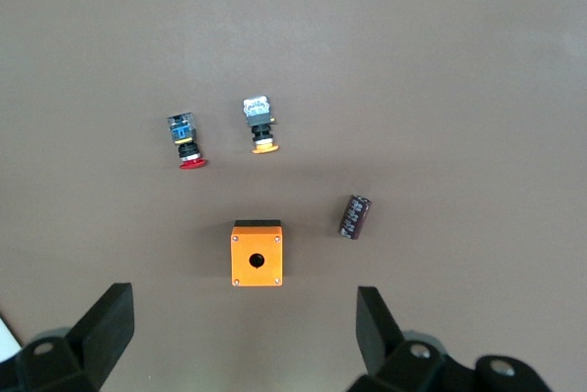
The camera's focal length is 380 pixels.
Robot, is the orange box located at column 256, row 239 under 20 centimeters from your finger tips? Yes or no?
No
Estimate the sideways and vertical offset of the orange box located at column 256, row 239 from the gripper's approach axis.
0.9 centimeters to the left, then 10.0 centimeters down
